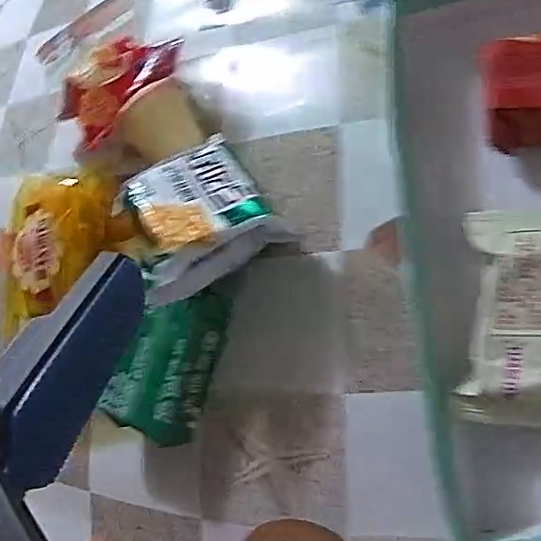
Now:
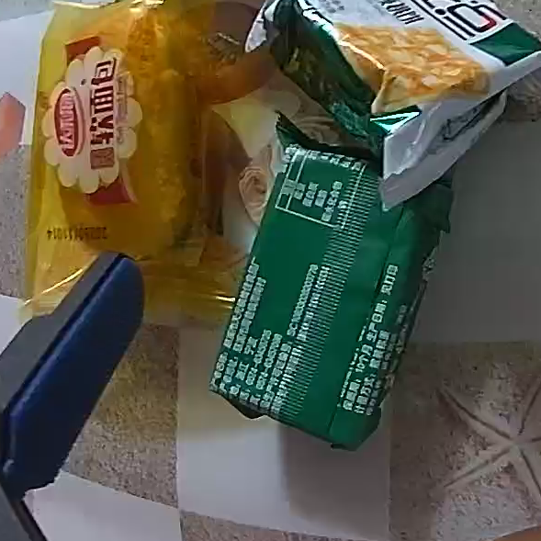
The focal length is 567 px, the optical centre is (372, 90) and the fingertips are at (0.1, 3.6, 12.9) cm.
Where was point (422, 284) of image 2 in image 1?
[207, 352]
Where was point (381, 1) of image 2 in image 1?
[176, 187]
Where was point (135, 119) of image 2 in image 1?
[59, 253]
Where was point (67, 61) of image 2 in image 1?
[25, 217]
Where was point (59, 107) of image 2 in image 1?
[20, 243]
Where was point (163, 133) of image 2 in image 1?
[76, 261]
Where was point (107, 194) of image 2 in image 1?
[44, 294]
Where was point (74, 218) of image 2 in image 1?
[29, 308]
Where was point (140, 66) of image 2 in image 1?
[63, 221]
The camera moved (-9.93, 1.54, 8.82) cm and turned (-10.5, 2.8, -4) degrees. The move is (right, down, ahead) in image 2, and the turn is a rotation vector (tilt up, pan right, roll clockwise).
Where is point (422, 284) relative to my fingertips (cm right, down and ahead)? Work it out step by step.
In image 1: (207, 352)
Lens distortion: too large to triangulate
Depth by eye ≈ 13.4 cm
Right of the camera ≈ 1.2 cm
Down from the camera ≈ 4.8 cm
From the fingertips = (right, down, depth) - fingertips = (1.2, 4.8, 13.4) - (0.1, 3.6, 12.9) = (1.1, 1.2, 0.5) cm
Would closing now pinch that exact spot? maybe
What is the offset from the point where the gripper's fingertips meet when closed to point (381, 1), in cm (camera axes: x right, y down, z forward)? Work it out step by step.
In image 1: (176, 187)
Lens distortion: too large to triangulate
Depth by eye ≈ 14.3 cm
Right of the camera = (x - centre x) × depth / focal length = (381 - 372) × 14.3 / 567 = 0.2 cm
Down from the camera = (y - centre y) × depth / focal length = (1 - 90) × 14.3 / 567 = -2.2 cm
From the fingertips = (right, down, depth) - fingertips = (0.2, -2.2, 14.3) - (0.1, 3.6, 12.9) = (0.1, -5.8, 1.4) cm
Would closing now pinch that exact spot? no
